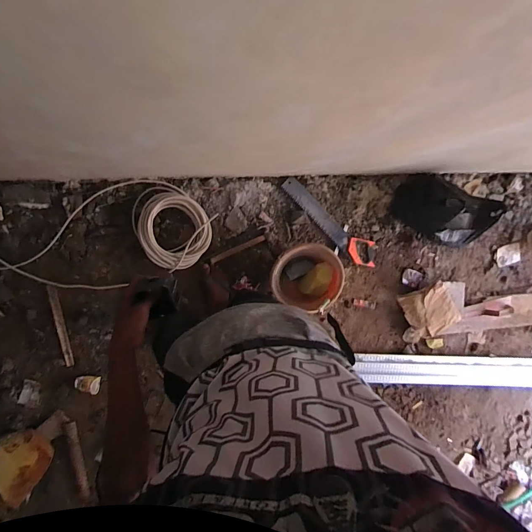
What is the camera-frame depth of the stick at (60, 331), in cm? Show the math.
Opposite edges: (50, 285), (70, 367)
Actual size parallel to the image plane: about 35.0 cm
Apparent size = sqrt((70 - 50)^2 + (367 - 285)^2) = 84 px
Focal length: about 330 px
Distance from the camera = focal length * actual size / apparent size = 330 * 35.0 / 84 = 137.5 cm
